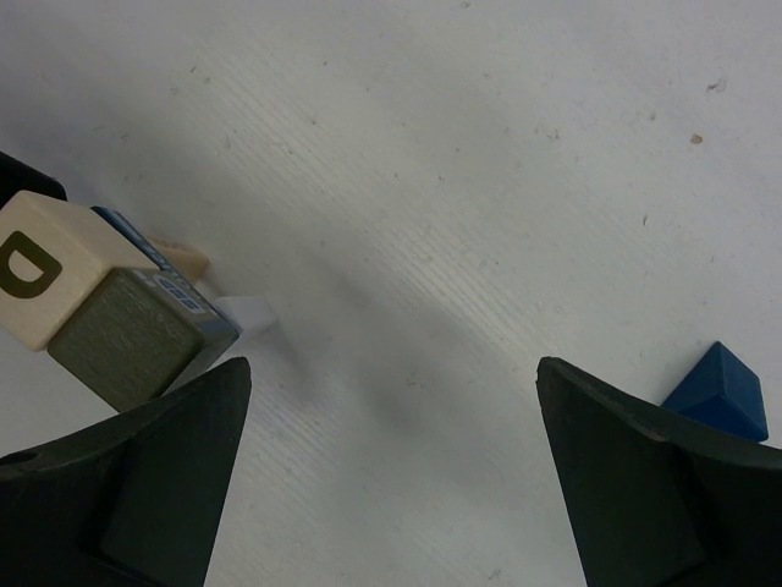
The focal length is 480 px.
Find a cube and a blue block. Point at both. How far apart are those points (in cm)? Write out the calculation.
Cube: at (58, 250), depth ~ 11.5 cm
Blue block: at (721, 396), depth ~ 20.4 cm
Difference across the image ~ 22.7 cm
Depth difference = 20.4 - 11.5 = 8.9 cm
Total distance = sqrt(difference across the image**2 + depth difference**2) = sqrt(22.7**2 + 8.9**2) = 24.4 cm
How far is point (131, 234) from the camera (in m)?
0.140
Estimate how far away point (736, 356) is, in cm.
23.2
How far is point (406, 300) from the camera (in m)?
0.224
